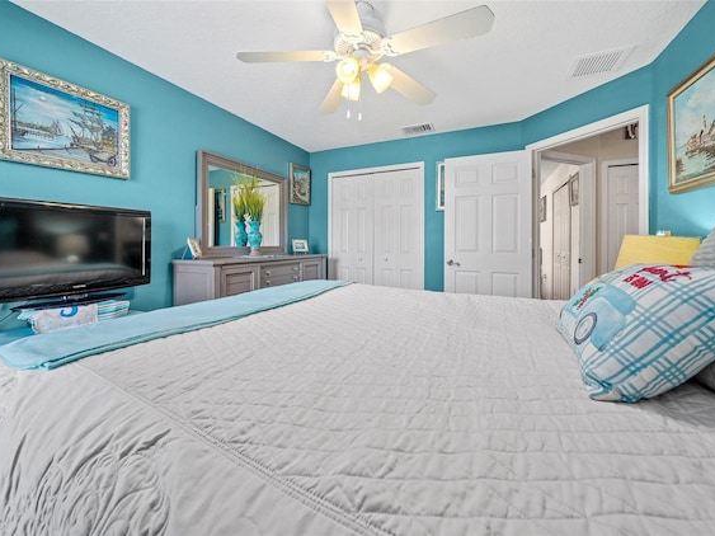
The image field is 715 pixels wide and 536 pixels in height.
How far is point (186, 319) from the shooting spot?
113cm

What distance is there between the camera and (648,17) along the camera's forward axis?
6.09 feet

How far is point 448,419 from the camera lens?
547 millimetres

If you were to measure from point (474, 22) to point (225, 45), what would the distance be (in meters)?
1.65

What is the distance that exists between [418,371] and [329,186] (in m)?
3.91

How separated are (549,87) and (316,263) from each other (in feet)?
9.75

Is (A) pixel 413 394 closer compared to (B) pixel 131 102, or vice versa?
(A) pixel 413 394

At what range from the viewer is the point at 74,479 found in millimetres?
495

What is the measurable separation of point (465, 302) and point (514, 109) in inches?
101

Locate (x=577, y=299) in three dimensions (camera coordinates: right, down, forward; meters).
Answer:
(0.73, 0.10, 1.01)

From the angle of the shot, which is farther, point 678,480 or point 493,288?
point 493,288

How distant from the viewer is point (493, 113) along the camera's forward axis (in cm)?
320

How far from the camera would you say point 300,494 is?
1.30 feet

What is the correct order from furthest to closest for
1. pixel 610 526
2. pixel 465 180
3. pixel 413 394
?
1. pixel 465 180
2. pixel 413 394
3. pixel 610 526

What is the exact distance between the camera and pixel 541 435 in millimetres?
495

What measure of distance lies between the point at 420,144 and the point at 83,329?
3753mm

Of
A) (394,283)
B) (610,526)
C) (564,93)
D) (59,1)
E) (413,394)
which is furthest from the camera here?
(394,283)

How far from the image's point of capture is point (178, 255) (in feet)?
8.87

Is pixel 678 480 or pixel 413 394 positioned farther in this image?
pixel 413 394

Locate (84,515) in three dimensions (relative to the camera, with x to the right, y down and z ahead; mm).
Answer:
(-418, 378, 460)

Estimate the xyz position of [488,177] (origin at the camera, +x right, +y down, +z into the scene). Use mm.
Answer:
(1415, -982, 3292)

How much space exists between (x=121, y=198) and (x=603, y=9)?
11.2 feet

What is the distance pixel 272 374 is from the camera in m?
0.73
